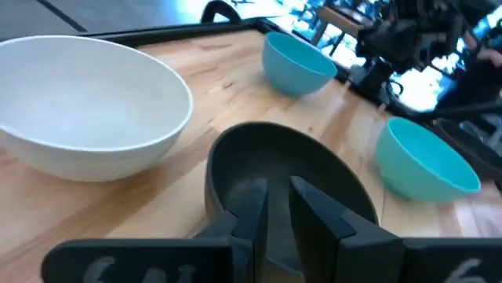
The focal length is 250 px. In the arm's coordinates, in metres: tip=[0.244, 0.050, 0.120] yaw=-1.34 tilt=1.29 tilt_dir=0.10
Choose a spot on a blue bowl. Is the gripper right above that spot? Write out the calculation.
Blue bowl: pixel (300, 70)
Going straight down, the gripper lands: below the picture
Offset right in the picture ≈ 0.094 m
Offset up in the picture ≈ 0.335 m
Picture right, in the arm's axes = (cos(yaw), sin(yaw)) = (cos(-1.34), sin(-1.34)) = (0.229, -0.973)
Picture up, in the arm's axes = (-sin(yaw), cos(yaw)) = (0.973, 0.229)
Move = offset right × picture right + offset up × picture up = 0.094 × (0.229, -0.973) + 0.335 × (0.973, 0.229) = (0.347, -0.015) m
Goal = tip + move = (0.244, 0.050) + (0.347, -0.015) = (0.591, 0.035) m
Length of the move = √(0.347² + (-0.015)²) = 0.347 m
Lined up (within 0.02 m)? 0.347 ≥ 0.02, so no
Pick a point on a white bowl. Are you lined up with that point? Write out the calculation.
White bowl: pixel (96, 102)
Going straight down, the gripper lands: below the picture
Offset right in the picture ≈ -0.140 m
Offset up in the picture ≈ 0.155 m
Picture right, in the arm's axes = (cos(yaw), sin(yaw)) = (cos(-1.34), sin(-1.34)) = (0.229, -0.973)
Picture up, in the arm's axes = (-sin(yaw), cos(yaw)) = (0.973, 0.229)
Move = offset right × picture right + offset up × picture up = -0.140 × (0.229, -0.973) + 0.155 × (0.973, 0.229) = (0.119, 0.172) m
Goal = tip + move = (0.244, 0.050) + (0.119, 0.172) = (0.363, 0.222) m
Length of the move = √(0.119² + 0.172²) = 0.209 m
Lined up (within 0.02 m)? 0.209 ≥ 0.02, so no
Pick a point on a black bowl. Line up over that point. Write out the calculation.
Black bowl: pixel (262, 149)
Going straight down, the gripper lands: below the picture
Offset right in the picture ≈ 0.031 m
Offset up in the picture ≈ 0.127 m
Picture right, in the arm's axes = (cos(yaw), sin(yaw)) = (cos(-1.34), sin(-1.34)) = (0.229, -0.973)
Picture up, in the arm's axes = (-sin(yaw), cos(yaw)) = (0.973, 0.229)
Move = offset right × picture right + offset up × picture up = 0.031 × (0.229, -0.973) + 0.127 × (0.973, 0.229) = (0.131, -0.001) m
Goal = tip + move = (0.244, 0.050) + (0.131, -0.001) = (0.375, 0.049) m
Length of the move = √(0.131² + (-0.001)²) = 0.131 m
Lined up before the move (within 0.02 m)? 0.131 ≥ 0.02, so no
